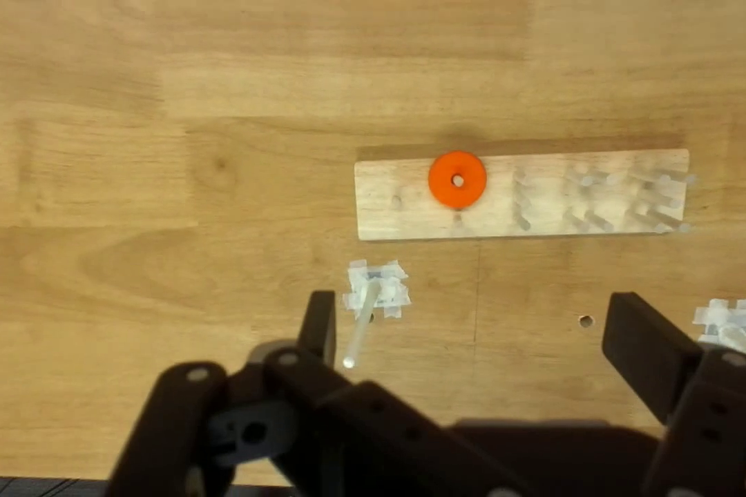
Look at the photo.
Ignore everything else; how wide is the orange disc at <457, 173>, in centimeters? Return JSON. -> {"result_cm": 3.8}
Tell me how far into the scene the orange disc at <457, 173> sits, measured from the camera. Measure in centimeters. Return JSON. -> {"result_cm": 33.6}
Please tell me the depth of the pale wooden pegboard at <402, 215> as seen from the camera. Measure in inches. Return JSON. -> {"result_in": 14.1}
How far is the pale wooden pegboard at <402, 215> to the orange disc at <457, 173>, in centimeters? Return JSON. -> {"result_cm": 4.9}
